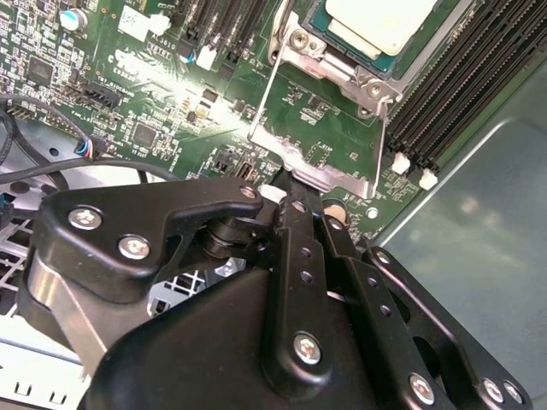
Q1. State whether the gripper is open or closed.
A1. The gripper looks closed or nearly closed, with its fingertips close together.

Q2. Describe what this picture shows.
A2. A black robotic gripper reaches over a green computer circuit board, near a processor socket with a metal frame and rows of black memory slots.

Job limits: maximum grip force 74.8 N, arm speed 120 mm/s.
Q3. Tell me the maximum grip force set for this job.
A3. The maximum grip force is 74.8 N.

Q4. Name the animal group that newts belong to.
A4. Newts are amphibians.

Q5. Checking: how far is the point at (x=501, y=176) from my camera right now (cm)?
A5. 16.8 cm

